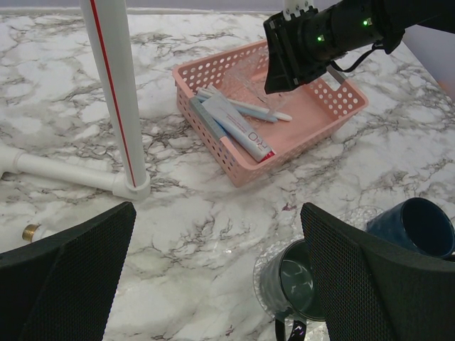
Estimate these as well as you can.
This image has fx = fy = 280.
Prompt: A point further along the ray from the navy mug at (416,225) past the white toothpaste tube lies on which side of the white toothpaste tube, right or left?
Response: left

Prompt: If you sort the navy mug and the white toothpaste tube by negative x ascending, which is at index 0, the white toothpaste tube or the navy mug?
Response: the navy mug

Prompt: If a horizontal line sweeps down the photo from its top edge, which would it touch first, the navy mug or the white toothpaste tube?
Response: the white toothpaste tube

